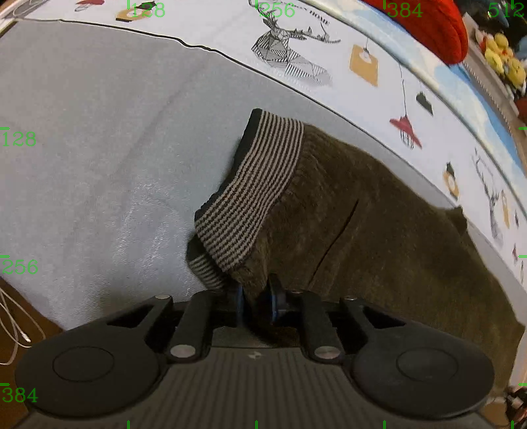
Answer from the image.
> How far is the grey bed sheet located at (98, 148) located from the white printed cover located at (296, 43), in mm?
318 mm
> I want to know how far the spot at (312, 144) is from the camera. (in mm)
186 mm
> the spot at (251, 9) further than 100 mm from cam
Yes
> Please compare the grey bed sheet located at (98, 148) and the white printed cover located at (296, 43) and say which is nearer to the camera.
The grey bed sheet
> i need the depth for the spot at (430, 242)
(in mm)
251 mm
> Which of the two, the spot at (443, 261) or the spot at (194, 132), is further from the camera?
The spot at (443, 261)
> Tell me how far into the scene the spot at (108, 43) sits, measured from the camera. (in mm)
216 mm
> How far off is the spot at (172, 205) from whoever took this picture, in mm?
197 mm
